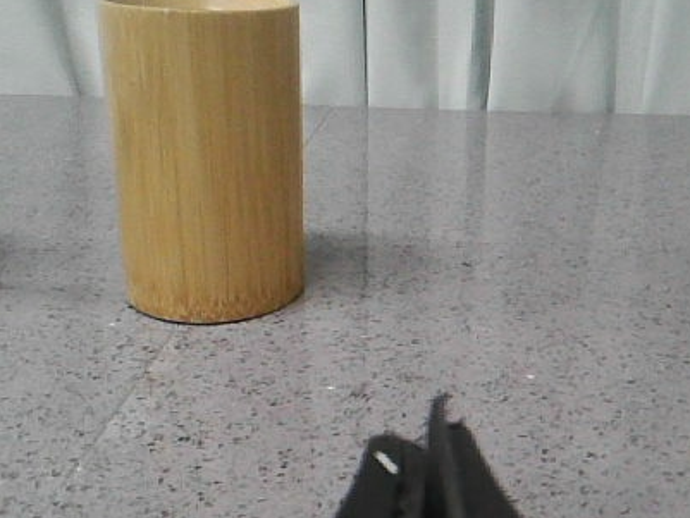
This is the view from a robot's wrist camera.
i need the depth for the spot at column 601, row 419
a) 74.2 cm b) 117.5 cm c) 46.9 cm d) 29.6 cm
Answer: d
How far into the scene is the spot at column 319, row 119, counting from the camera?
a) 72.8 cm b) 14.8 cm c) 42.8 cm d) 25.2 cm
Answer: a
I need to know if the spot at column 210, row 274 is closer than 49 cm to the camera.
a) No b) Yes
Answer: b
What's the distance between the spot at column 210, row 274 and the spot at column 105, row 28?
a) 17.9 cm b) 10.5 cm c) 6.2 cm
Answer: b
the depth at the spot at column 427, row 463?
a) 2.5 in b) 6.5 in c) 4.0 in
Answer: c
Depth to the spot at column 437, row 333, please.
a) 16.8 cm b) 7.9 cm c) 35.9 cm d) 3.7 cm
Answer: c
